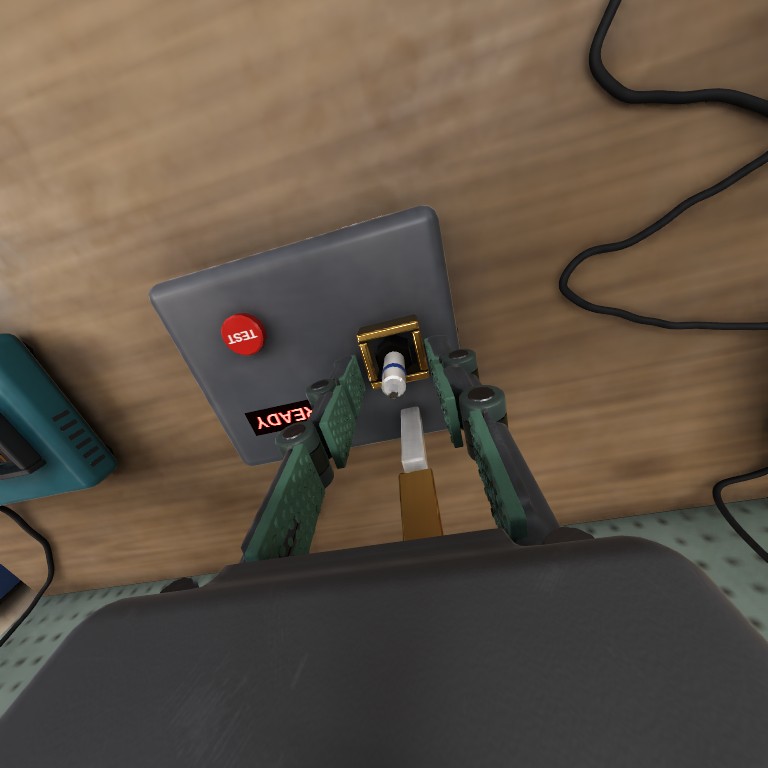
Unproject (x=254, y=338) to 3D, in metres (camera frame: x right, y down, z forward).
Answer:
(-0.086, -0.030, 0.204)

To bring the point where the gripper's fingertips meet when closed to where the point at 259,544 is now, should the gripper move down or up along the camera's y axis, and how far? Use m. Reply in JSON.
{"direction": "down", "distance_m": 0.042}

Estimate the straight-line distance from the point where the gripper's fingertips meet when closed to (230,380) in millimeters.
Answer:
133

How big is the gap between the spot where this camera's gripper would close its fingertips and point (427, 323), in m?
0.06

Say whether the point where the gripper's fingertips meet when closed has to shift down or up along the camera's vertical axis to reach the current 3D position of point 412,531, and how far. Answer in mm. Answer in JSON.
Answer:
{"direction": "down", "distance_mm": 75}

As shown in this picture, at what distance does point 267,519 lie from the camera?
8.3 centimetres

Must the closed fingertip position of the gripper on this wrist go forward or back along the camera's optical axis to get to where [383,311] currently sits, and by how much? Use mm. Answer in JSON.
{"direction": "forward", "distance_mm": 32}

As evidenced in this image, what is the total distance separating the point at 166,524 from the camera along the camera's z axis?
1.288 feet

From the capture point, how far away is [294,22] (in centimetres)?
18.7

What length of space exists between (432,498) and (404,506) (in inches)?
0.60

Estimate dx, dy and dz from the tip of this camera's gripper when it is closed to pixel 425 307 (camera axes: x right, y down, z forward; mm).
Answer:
(22, -47, 30)

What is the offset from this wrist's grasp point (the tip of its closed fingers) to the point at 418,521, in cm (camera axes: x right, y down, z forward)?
(1.2, 7.1, -1.6)

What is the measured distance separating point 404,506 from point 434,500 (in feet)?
0.05

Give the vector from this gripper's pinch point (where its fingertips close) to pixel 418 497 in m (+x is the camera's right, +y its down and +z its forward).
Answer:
(0.013, 0.062, -0.006)

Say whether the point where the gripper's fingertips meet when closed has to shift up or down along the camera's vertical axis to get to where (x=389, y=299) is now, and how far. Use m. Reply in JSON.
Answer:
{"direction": "up", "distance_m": 0.052}

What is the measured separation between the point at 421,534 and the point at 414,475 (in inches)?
1.28

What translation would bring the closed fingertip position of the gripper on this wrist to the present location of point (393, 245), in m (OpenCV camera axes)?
(0.000, -0.080, 0.014)

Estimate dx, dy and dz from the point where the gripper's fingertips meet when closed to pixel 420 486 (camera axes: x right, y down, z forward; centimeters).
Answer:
(1.5, 5.8, -0.2)

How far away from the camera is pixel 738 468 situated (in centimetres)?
32.0

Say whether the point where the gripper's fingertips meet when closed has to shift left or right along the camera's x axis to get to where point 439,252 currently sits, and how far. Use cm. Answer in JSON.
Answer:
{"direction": "right", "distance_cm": 2.8}
